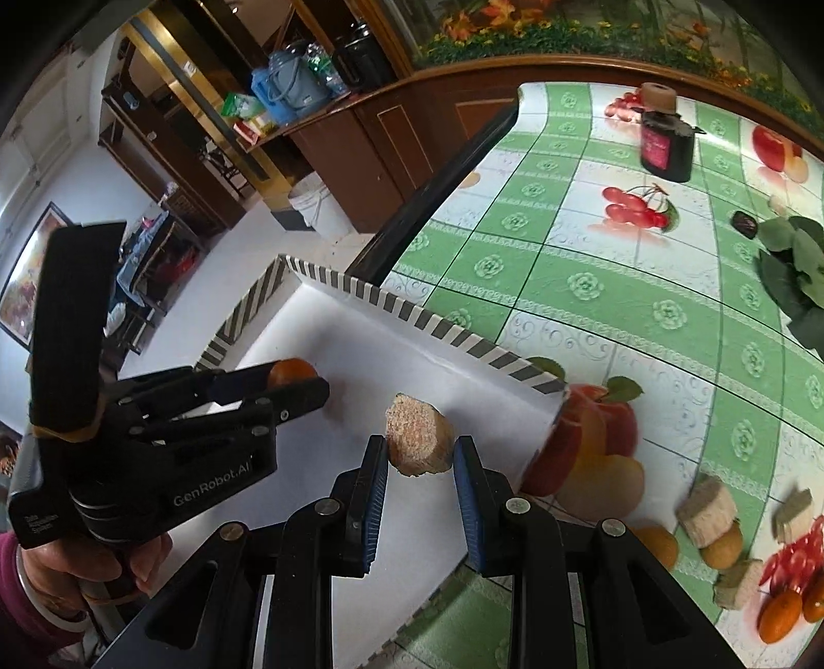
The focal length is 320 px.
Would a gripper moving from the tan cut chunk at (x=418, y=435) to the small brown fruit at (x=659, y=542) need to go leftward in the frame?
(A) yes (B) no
B

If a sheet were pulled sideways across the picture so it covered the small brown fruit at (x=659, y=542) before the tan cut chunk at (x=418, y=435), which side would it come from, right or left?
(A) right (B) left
A

